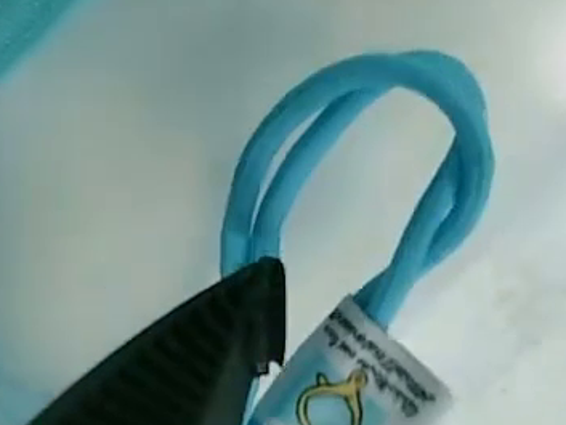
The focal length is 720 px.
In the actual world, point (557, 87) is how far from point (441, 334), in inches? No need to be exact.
Just about 3 inches.
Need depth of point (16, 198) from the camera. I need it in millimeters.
174 millimeters.
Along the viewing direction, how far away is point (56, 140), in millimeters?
Roughly 171 millimeters from the viewpoint.
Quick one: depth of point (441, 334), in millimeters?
About 196 millimeters.
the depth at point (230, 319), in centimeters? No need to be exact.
Estimated at 12 centimeters.
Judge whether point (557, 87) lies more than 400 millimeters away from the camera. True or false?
false
